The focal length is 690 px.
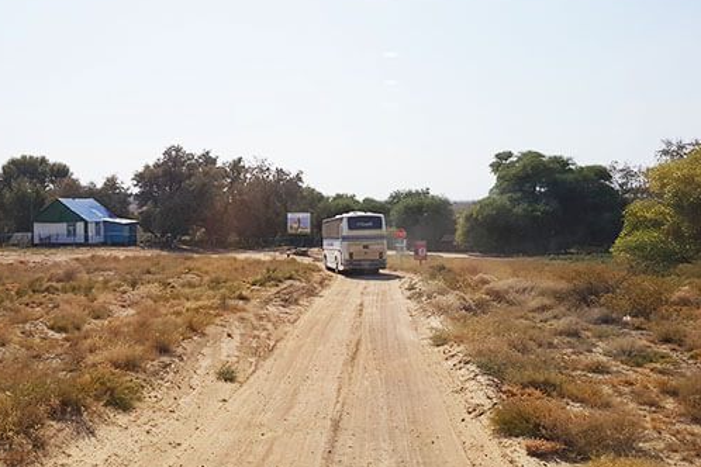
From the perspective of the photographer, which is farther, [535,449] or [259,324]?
[259,324]

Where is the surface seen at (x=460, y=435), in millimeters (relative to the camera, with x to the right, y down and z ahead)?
(1537, 2807, 9684)

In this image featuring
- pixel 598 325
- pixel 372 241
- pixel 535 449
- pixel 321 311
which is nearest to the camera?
pixel 535 449

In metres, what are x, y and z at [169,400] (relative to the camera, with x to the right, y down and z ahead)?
(-3.08, 2.84, 11.91)

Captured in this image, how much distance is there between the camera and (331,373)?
13.9 meters

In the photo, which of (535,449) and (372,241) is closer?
(535,449)

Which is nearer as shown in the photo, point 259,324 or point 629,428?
point 629,428

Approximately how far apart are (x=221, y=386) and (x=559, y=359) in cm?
708

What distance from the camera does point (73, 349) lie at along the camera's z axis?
1447cm

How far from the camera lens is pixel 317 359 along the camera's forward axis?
15.4 m

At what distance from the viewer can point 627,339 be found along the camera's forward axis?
17133 millimetres

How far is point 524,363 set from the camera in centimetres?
1347

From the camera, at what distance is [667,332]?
1835 centimetres

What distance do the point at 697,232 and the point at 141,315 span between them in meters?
24.9

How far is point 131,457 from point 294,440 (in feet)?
6.81

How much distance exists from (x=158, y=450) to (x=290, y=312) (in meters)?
15.1

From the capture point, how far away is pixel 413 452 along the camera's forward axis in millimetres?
8872

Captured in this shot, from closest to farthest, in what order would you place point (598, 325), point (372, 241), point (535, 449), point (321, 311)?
point (535, 449), point (598, 325), point (321, 311), point (372, 241)

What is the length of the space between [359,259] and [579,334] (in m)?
25.1

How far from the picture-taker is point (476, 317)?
830 inches

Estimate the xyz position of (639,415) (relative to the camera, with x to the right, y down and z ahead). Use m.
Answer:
(4.43, 2.79, 10.63)

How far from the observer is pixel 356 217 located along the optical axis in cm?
4349

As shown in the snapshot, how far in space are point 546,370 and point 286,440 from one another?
19.0 ft
